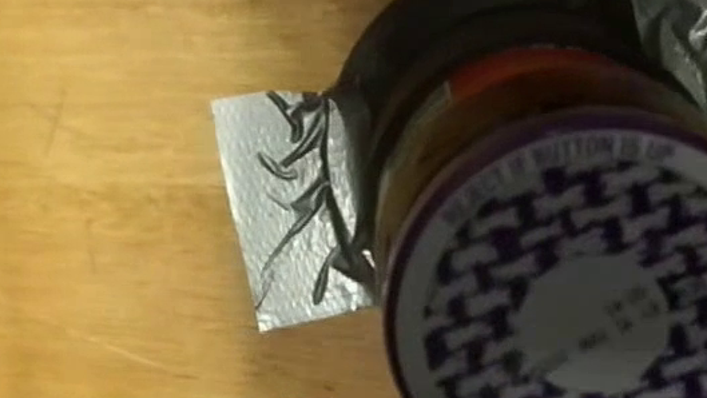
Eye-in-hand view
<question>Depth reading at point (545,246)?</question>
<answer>Point (545,246) sits about 15.5 cm away.</answer>
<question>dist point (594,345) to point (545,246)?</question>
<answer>About 1.9 cm, straight-line.</answer>
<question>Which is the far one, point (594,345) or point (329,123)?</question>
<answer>My answer is point (329,123).</answer>
